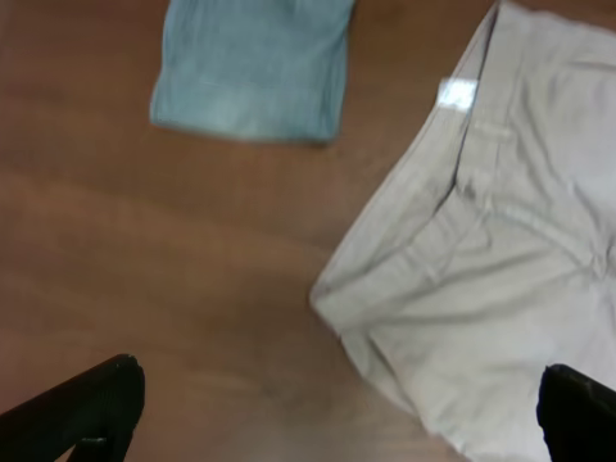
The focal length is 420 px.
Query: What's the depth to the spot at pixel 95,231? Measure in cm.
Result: 52.0
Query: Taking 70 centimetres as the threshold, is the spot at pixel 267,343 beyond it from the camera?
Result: no
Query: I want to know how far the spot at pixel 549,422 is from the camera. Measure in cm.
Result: 8.6
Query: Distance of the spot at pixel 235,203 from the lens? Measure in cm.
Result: 50.1
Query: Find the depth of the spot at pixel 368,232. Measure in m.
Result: 0.474
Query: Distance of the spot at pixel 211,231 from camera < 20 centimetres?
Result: no
